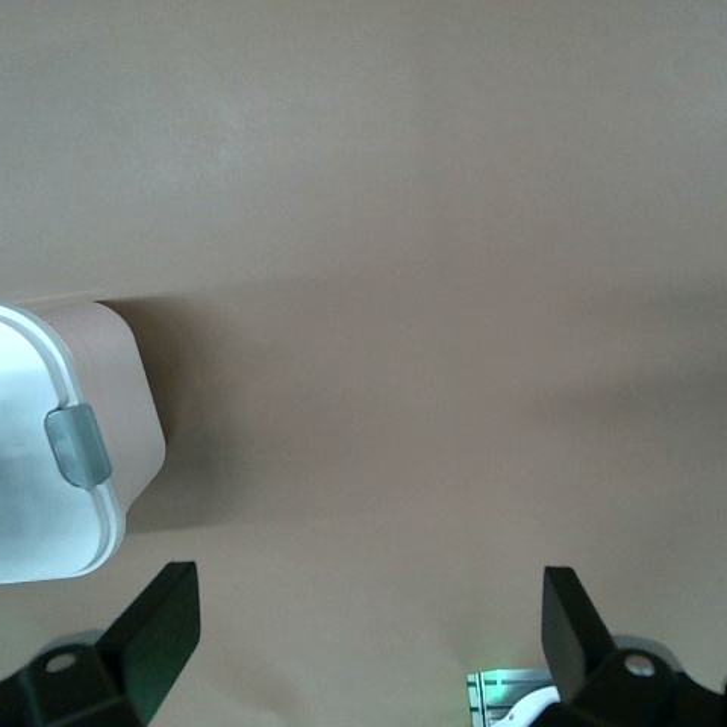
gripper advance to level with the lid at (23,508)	30.7cm
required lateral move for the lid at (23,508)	Left
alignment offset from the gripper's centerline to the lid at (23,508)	Left 30.9cm, then down 9.3cm
